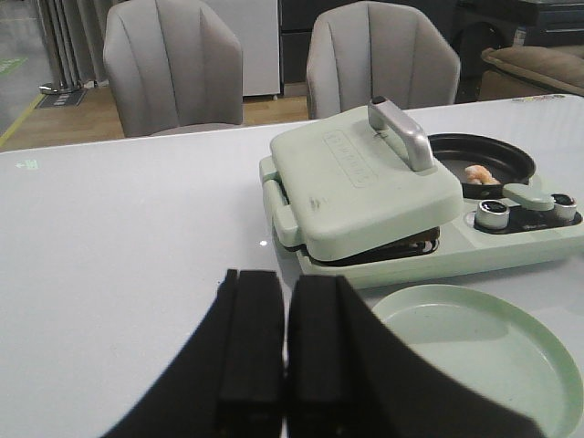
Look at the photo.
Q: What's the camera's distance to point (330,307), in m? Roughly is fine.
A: 0.10 m
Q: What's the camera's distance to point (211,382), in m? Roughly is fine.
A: 0.07 m
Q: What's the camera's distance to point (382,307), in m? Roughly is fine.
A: 0.45 m
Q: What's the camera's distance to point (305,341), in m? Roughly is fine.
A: 0.09 m
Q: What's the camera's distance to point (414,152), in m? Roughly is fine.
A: 0.46 m
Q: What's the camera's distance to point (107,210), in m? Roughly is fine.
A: 0.66 m
